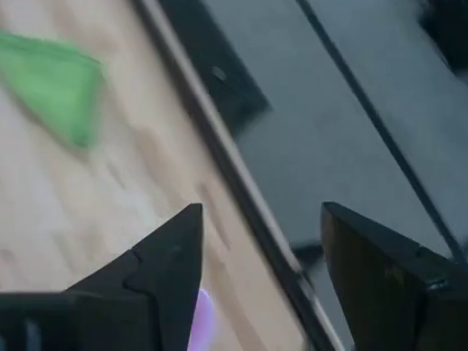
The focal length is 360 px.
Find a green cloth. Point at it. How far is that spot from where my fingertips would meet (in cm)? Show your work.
Where the fingertips would meet: pixel (262, 214), depth ≈ 10.9 cm
Green cloth: pixel (51, 74), depth ≈ 49.2 cm
Ahead = object depth − fingertip depth = 49.2 − 10.9 = 38.3 cm
Right of the fingertips ≈ -25.3 cm
Down from the fingertips ≈ -12.7 cm
Total distance = √(ahead² + right² + down²) = √(38.3² + (-25.3)² + (-12.7)²) = 47.6 cm
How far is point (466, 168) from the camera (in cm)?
206.6
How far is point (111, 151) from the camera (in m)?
0.512
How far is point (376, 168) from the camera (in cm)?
181.2
